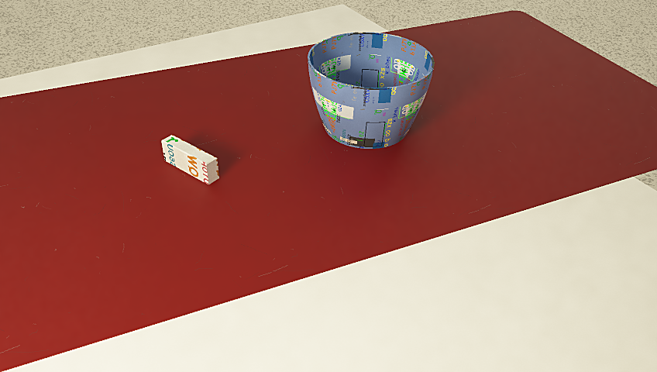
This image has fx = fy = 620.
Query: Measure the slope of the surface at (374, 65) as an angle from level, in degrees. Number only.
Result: 77
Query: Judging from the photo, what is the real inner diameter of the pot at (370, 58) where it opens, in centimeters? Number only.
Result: 11
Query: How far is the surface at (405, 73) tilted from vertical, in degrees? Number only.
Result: 13
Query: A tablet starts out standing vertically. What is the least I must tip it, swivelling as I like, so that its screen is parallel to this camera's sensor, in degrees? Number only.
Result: 37
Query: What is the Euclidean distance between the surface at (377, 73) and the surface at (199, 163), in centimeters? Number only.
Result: 21
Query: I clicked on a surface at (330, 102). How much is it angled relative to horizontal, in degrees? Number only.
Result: 79
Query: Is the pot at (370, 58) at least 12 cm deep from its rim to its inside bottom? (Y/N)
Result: N
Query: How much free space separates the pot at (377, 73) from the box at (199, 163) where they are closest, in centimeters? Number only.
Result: 10
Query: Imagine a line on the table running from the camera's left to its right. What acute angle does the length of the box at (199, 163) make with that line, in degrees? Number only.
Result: 38
